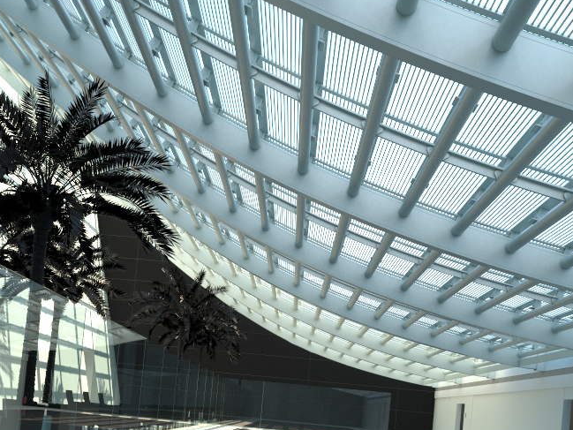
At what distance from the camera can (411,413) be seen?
42848mm

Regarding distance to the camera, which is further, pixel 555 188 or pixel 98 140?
pixel 98 140

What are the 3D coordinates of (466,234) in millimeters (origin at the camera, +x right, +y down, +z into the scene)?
(3091, 362, 13698)

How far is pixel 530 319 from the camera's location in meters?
19.4

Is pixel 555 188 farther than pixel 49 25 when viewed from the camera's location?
No

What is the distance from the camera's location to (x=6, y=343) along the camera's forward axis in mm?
9730

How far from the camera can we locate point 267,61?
37.2 ft

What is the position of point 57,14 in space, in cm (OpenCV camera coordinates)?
(-388, -331, 1383)

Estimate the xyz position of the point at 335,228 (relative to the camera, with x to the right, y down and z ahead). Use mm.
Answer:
(1057, 305, 16964)

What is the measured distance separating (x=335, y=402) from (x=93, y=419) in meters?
29.0

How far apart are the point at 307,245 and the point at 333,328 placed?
12259 millimetres

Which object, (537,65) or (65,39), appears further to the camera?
(65,39)

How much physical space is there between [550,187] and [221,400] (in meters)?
32.0

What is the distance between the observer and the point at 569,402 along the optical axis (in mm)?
22882

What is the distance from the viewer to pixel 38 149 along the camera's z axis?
47.1 feet

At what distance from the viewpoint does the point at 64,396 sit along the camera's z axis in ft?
40.2

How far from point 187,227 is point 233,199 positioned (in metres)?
7.47

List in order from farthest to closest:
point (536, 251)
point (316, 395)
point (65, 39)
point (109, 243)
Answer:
point (109, 243) > point (316, 395) > point (65, 39) > point (536, 251)

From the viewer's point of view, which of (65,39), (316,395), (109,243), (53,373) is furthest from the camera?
(109,243)

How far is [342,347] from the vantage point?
1467 inches

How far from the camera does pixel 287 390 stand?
41911mm

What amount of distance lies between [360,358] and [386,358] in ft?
4.18

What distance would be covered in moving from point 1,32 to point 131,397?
9.30 metres
